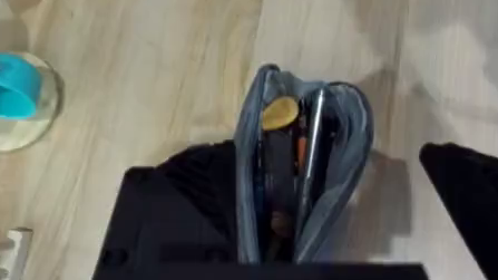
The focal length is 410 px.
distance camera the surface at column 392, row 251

About 35.7 cm.

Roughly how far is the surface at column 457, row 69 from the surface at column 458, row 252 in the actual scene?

About 16.1 cm.

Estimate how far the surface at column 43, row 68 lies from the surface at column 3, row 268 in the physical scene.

About 18.8 cm.

